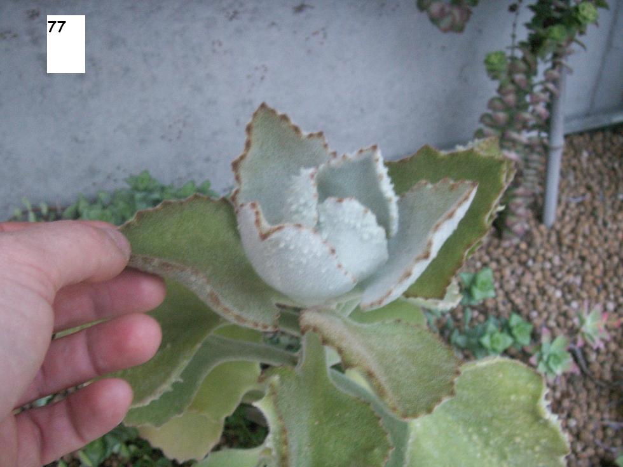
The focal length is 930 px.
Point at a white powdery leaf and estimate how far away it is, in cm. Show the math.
Position in the image: (417, 237)
Edges: (369, 308), (462, 181)
Span in the image = √((462 − 369)² + (308 − 181)²) = 157 px
Physical span ≈ 6.5 cm
Depth = focal length × physical span ÷ span in the image = 930 × 6.5 ÷ 157 = 38.5 cm
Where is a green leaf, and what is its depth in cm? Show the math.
Position in the image: (203, 257)
Edges: (145, 210), (277, 317)
Span in the image = √((277 − 145)² + (317 − 210)²) = 170 px
Physical span ≈ 7.3 cm
Depth = focal length × physical span ÷ span in the image = 930 × 7.3 ÷ 170 = 39.9 cm
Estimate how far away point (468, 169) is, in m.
0.418
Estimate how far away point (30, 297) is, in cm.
36.7
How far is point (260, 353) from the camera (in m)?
0.459
